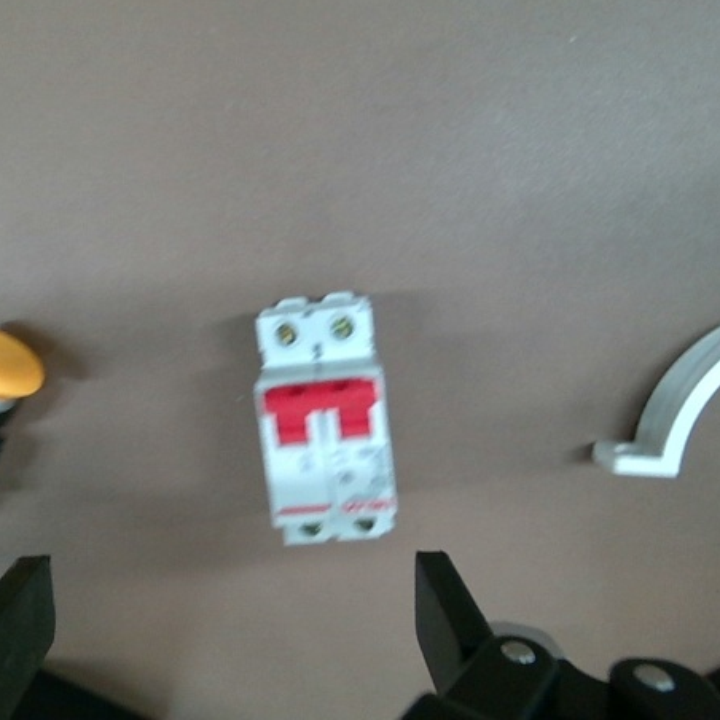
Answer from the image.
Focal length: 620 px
Prompt: To stop the small white curved clip at pixel 701,395 from being pushed sideways into the circuit breaker at pixel 322,421, which side of the small white curved clip at pixel 701,395 should a stopper go on, right or left, as the camera sees it?
Response: left

Prompt: If an object sitting exactly at the photo's centre swapped places with the small white curved clip at pixel 701,395, which way would the small white curved clip at pixel 701,395 move, right or left?
Response: left

